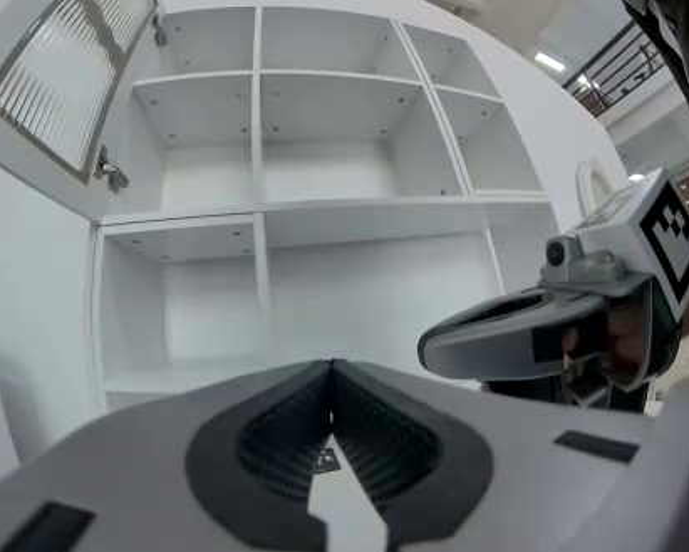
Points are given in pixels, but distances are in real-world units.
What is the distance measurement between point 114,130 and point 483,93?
0.97 metres

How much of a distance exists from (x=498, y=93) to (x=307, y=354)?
0.91m

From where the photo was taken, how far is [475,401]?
0.241 ft

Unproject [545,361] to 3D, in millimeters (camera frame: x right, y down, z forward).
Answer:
(106, 48, 115)

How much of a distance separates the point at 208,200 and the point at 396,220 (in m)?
0.47

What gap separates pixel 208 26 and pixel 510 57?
173.0 centimetres

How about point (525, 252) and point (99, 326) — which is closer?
point (99, 326)

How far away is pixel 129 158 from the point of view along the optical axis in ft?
1.22

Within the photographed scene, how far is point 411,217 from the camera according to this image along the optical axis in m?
0.52

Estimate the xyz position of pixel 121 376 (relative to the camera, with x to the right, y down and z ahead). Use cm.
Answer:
(-35.7, 17.8, 31.8)

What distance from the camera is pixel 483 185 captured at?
731 millimetres

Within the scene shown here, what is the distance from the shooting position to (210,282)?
1.858 feet

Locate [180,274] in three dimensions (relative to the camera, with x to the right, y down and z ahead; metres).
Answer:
(-0.401, 0.005, 0.548)

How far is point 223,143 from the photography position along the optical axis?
0.59 meters

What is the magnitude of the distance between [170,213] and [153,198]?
26.9cm

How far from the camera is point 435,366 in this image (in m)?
0.14

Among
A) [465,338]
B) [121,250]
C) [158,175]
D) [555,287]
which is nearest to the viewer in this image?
[465,338]

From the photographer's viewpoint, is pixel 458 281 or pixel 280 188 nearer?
pixel 280 188

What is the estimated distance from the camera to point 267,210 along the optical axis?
0.37 meters

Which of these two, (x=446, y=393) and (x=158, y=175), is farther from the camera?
(x=158, y=175)

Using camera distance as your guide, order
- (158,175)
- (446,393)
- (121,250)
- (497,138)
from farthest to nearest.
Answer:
1. (497,138)
2. (158,175)
3. (121,250)
4. (446,393)

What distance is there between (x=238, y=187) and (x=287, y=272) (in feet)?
0.86

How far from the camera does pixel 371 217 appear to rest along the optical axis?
48.3 cm
